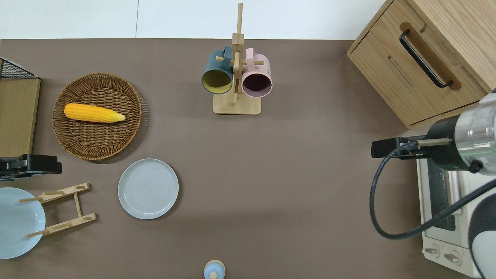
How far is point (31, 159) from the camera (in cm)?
41.1
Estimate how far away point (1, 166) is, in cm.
39.4
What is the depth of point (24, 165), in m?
0.40
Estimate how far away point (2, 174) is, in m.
0.41
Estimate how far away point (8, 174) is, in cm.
41.9
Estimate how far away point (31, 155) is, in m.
0.41
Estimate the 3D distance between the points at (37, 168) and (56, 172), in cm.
7.4
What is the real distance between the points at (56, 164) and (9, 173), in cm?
6.2
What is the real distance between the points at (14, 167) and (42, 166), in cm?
3.4
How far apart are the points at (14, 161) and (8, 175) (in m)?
0.03
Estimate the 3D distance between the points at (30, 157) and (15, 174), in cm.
5.5
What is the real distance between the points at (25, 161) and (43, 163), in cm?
2.8
